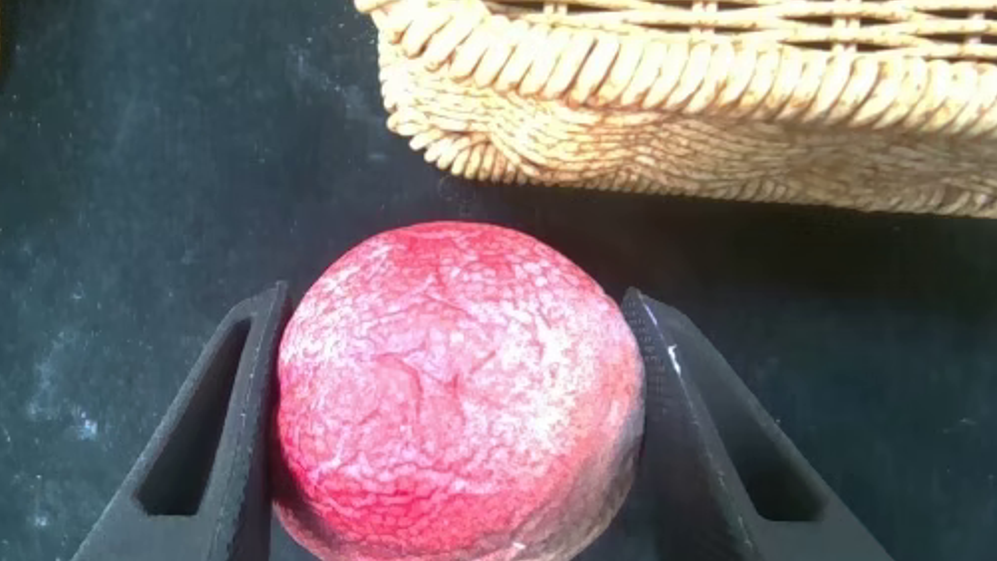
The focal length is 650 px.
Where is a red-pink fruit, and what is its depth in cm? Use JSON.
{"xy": [458, 420], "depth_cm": 9.2}
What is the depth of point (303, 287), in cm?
15.3
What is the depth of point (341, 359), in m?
0.099
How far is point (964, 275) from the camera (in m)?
0.143
